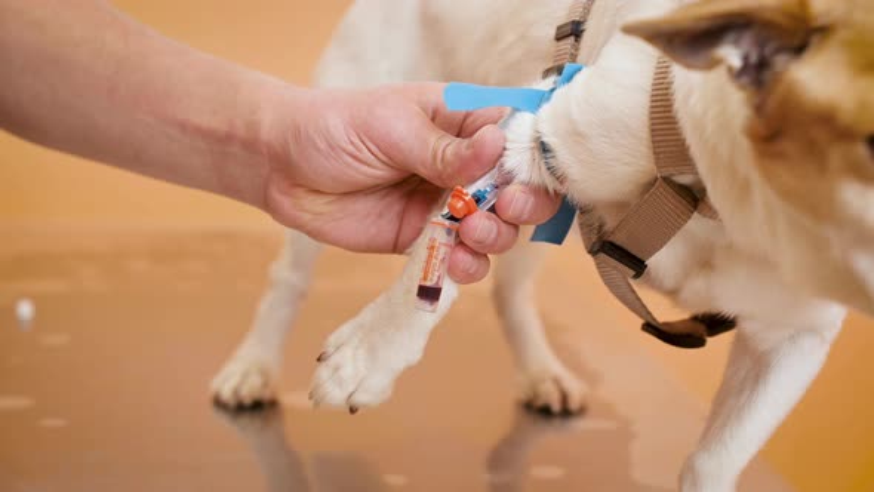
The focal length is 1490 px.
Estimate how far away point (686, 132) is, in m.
0.615
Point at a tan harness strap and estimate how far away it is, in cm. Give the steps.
Location: (654, 225)
Edge pixels: (654, 335), (659, 60)
Apparent span = sqrt((659 - 654)**2 + (335 - 60)**2) = 275 px
True span ~ 12.0 cm
Distance = focal length * true span / apparent span = 1490 * 12.0 / 275 = 65.0 cm
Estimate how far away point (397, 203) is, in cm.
77.8
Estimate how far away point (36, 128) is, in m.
0.790
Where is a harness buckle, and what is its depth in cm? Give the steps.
Location: (619, 257)
Edge pixels: (593, 243), (645, 270)
Apparent span = sqrt((645 - 593)**2 + (270 - 243)**2) = 59 px
True span ~ 2.6 cm
Distance = focal length * true span / apparent span = 1490 * 2.6 / 59 = 65.7 cm
